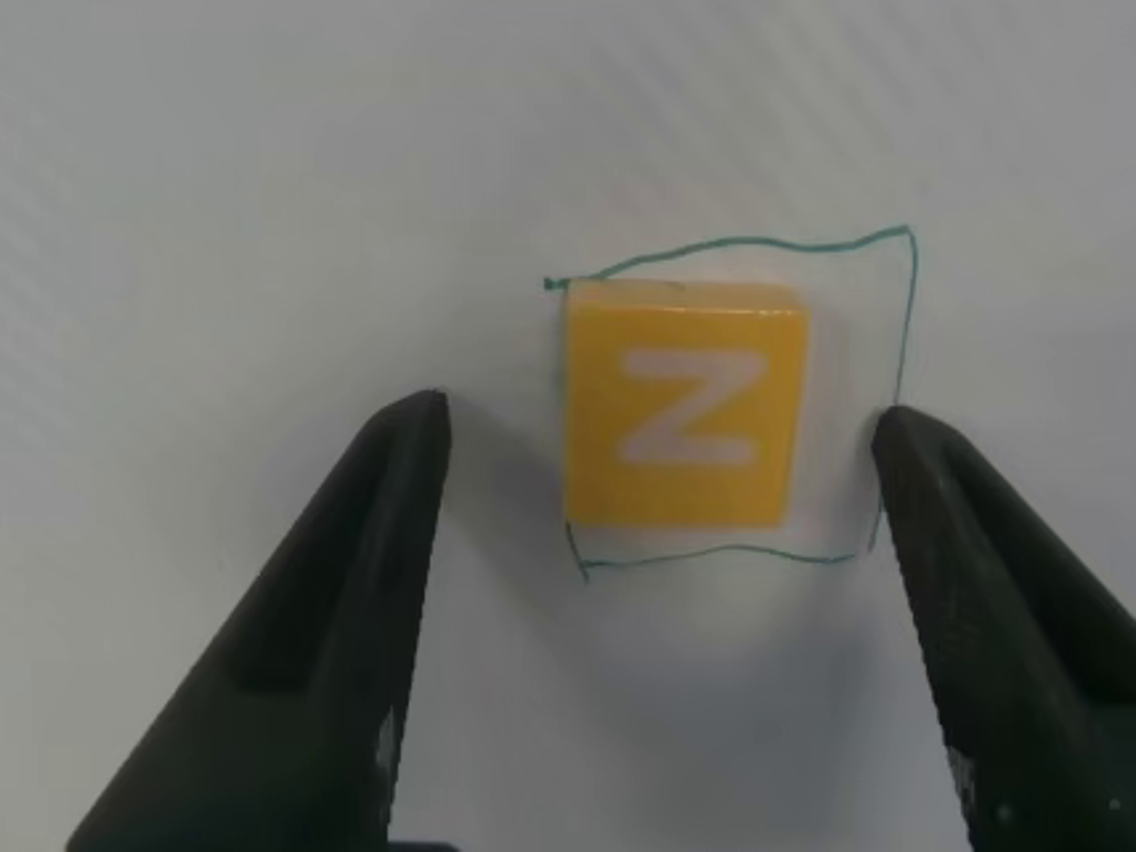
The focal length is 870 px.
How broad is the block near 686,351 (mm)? 31 mm
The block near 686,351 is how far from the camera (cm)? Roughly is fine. 11 cm
